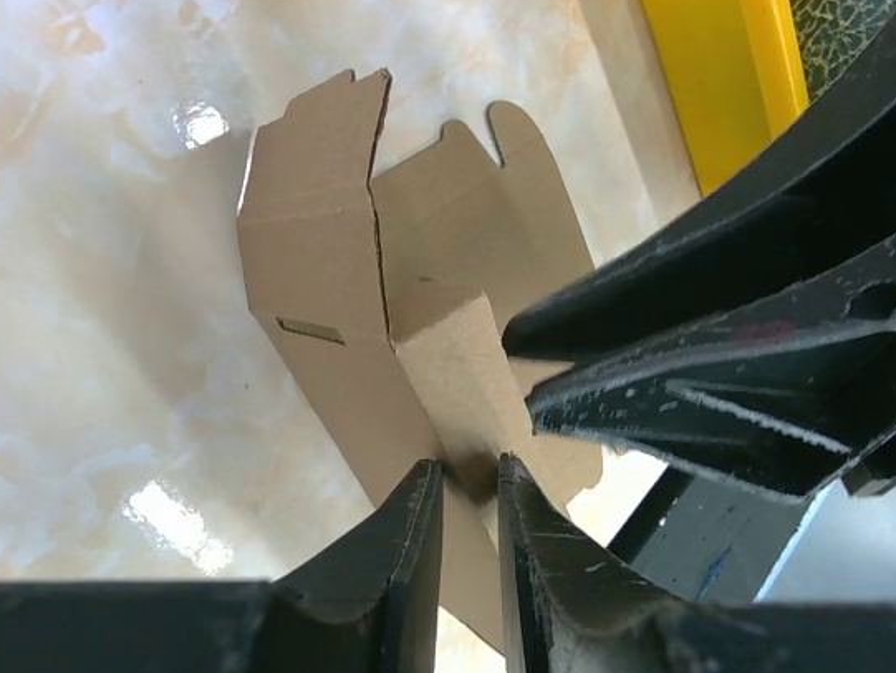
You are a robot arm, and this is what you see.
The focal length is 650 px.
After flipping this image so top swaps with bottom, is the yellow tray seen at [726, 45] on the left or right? right
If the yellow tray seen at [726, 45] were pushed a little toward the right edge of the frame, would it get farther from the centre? yes
